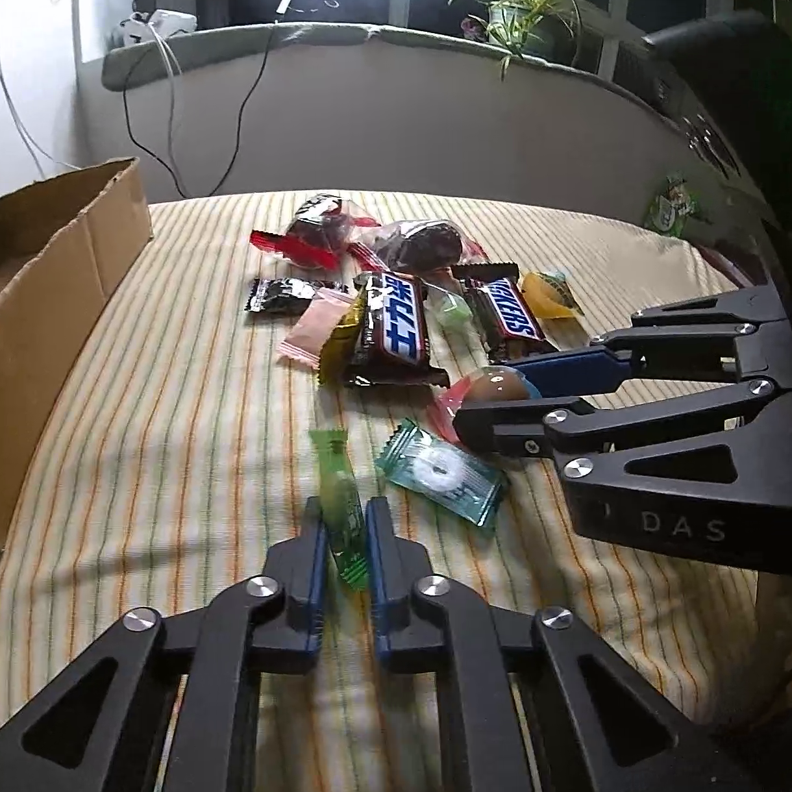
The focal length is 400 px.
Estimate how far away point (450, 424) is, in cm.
15.0
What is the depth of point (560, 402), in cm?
10.9
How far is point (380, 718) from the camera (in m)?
0.084
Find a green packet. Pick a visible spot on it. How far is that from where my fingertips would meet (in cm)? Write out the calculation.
Where the fingertips would meet: at (346, 509), depth ≈ 13.1 cm
Green packet: at (417, 460), depth ≈ 13.7 cm
Ahead = object depth - fingertip depth = 13.7 - 13.1 = 0.6 cm
Right of the fingertips ≈ 2.5 cm
Down from the fingertips ≈ -1.6 cm
Total distance = √(ahead² + right² + down²) = √(0.6² + 2.5² + (-1.6)²) = 3.0 cm
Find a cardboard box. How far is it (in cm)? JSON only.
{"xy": [74, 231], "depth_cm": 14.6}
